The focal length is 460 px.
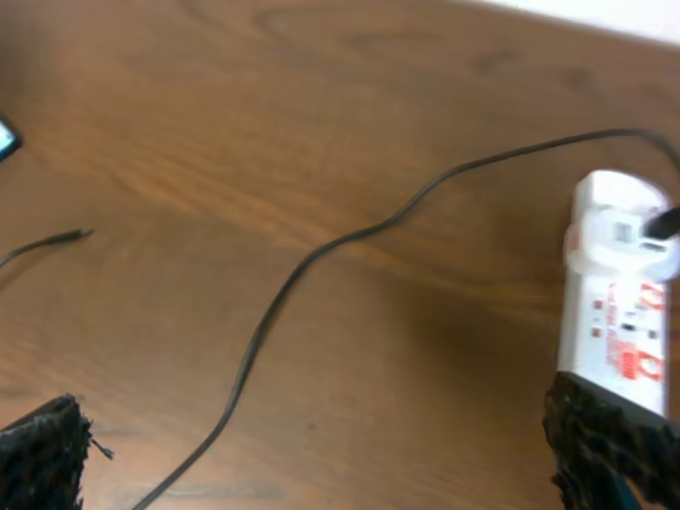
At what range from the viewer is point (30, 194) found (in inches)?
15.31

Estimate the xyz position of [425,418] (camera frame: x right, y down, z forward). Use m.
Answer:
(0.061, 0.118, 0.339)

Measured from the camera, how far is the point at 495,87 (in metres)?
0.470

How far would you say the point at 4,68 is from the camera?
445mm

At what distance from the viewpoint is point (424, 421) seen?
33.8 cm

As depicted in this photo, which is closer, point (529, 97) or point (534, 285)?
point (534, 285)

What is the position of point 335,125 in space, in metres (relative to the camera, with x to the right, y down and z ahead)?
(-0.006, -0.124, 0.439)

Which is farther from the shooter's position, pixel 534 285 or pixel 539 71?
pixel 539 71

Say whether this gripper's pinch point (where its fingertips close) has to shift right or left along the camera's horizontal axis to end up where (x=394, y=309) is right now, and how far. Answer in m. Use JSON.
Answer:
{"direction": "right", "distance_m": 0.051}

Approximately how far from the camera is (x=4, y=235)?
0.372 meters

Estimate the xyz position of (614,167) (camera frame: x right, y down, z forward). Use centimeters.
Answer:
(24.8, -7.9, 43.9)

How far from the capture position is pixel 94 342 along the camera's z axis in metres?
0.342

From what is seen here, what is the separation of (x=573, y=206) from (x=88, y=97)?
0.469m

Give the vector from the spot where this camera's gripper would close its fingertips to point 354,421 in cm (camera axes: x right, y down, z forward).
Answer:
(1.9, 8.6, 24.0)

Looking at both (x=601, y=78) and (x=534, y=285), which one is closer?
(x=534, y=285)

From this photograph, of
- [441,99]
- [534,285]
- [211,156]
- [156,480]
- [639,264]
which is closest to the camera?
[156,480]

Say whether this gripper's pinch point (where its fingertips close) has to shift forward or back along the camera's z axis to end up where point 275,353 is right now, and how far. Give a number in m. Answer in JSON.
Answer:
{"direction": "forward", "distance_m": 0.255}

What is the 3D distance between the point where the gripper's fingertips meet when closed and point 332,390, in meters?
0.256

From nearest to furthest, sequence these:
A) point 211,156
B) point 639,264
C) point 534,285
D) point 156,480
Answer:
point 156,480
point 639,264
point 534,285
point 211,156

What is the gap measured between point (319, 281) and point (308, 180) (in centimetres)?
9.6

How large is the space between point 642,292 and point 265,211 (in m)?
0.300

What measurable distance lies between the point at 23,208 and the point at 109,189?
0.077 metres

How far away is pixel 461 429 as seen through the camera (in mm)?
337

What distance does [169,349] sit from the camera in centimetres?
34.5

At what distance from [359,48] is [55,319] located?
0.387 metres

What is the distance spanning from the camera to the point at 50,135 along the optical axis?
0.415m

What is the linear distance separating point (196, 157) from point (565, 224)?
33.2cm
